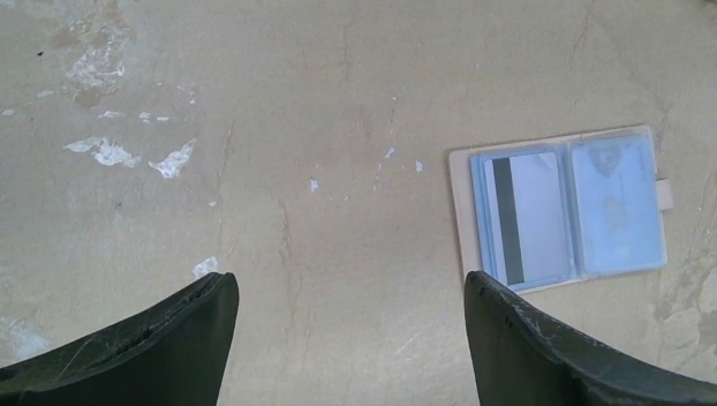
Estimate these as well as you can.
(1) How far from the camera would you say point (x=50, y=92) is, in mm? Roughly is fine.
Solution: 297 mm
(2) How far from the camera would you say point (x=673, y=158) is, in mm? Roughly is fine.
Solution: 362 mm
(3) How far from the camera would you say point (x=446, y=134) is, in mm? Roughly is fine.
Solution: 334 mm
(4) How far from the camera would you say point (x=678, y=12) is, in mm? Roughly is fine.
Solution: 361 mm
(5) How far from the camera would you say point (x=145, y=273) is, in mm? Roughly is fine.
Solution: 306 mm
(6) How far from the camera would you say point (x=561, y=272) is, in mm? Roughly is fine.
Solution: 339 mm
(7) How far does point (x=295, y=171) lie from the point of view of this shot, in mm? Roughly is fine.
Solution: 319 mm
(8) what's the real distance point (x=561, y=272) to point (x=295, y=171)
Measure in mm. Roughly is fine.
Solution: 195 mm
